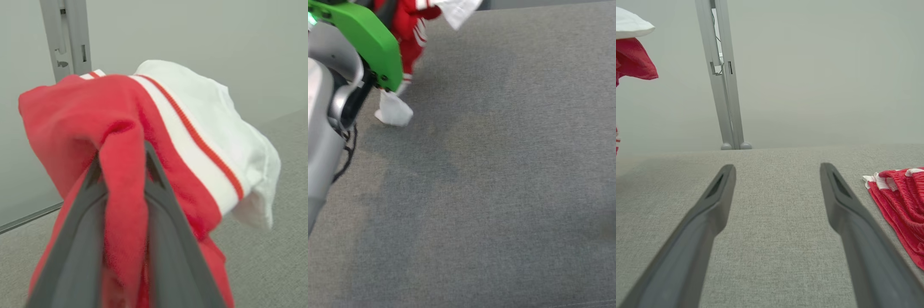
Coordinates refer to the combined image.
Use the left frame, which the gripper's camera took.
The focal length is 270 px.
<question>Would you say point [259, 49] lies more than 300 millimeters from where the camera is? Format: JSON</question>
<answer>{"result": true}</answer>
<question>Would you say point [272, 274] lies more than 200 millimeters from where the camera is? Format: JSON</question>
<answer>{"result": true}</answer>
<question>Would you say point [243, 258] lies more than 190 millimeters from where the camera is? Format: JSON</question>
<answer>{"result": true}</answer>
<question>Would you say point [215, 21] lies more than 300 millimeters from where the camera is? Format: JSON</question>
<answer>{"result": true}</answer>
<question>Would you say point [77, 10] lies more than 750 millimeters from where the camera is? Format: JSON</question>
<answer>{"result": false}</answer>
<question>Would you say point [282, 105] lies more than 500 millimeters from where the camera is? Format: JSON</question>
<answer>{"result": true}</answer>
<question>What is the depth value of point [294, 185] (millimetres)? Roughly is fine. Format: JSON</question>
<answer>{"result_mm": 438}</answer>
<question>Work out how far point [259, 49] is from point [77, 10]. I need it in millimetres. Roughly is fine. Format: JSON</question>
<answer>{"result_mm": 546}</answer>
